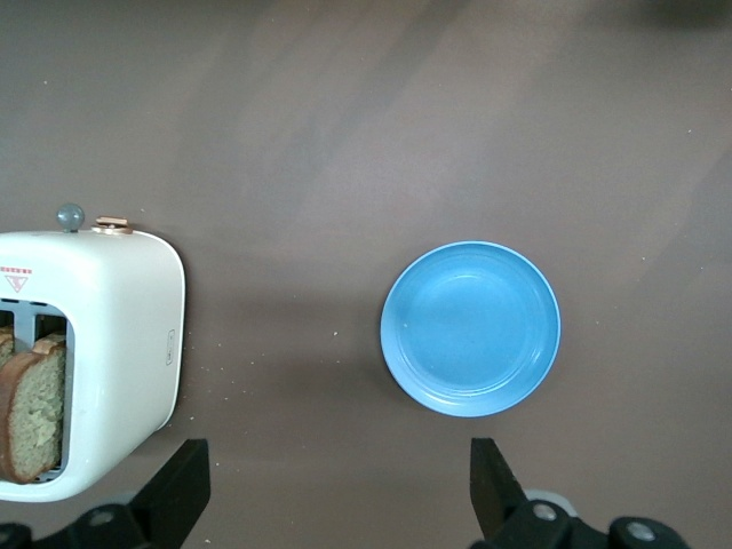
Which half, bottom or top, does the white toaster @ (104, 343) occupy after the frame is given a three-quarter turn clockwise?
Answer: Bottom
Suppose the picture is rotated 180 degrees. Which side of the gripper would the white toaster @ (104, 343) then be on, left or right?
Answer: Right
